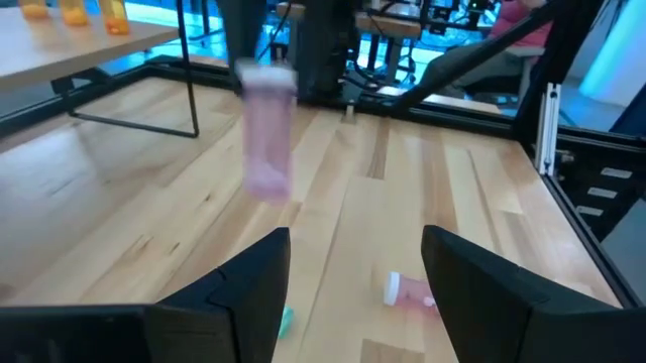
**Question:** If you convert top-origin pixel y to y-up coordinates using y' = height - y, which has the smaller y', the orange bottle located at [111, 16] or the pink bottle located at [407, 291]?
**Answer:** the pink bottle

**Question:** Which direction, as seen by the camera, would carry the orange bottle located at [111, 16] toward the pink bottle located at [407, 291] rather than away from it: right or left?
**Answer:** right

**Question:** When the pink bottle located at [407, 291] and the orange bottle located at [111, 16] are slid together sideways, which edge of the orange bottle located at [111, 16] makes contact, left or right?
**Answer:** right

